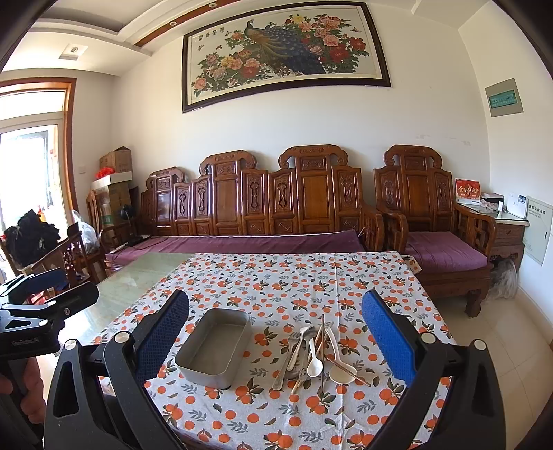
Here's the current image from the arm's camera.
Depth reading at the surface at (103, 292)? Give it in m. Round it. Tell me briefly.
Its depth is about 0.7 m.
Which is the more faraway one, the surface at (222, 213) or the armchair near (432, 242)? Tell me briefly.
That's the surface at (222, 213).
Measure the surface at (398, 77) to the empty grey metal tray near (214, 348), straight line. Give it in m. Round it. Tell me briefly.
Somewhere around 2.0 m.
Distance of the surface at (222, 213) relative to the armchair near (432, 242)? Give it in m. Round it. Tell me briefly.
I get 1.6 m.
